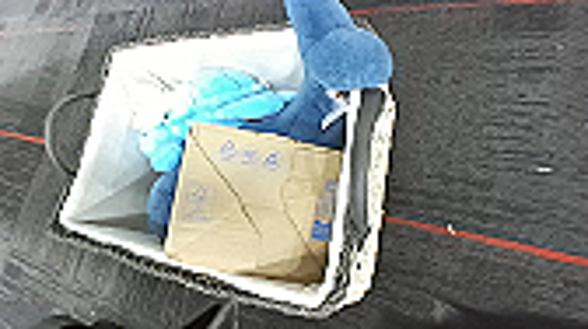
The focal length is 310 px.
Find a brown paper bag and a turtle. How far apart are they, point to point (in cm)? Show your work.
Brown paper bag: pixel (250, 201), depth ≈ 29.1 cm
Turtle: pixel (201, 110), depth ≈ 37.8 cm
Gap in the image plane ≈ 12.5 cm
Depth gap = 37.8 − 29.1 = 8.7 cm
Total distance = √(gap in the image plane² + depth gap²) = √(12.5² + 8.7²) = 15.2 cm
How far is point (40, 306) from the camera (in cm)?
61.4
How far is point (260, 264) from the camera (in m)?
0.291
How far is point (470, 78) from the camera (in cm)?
41.3
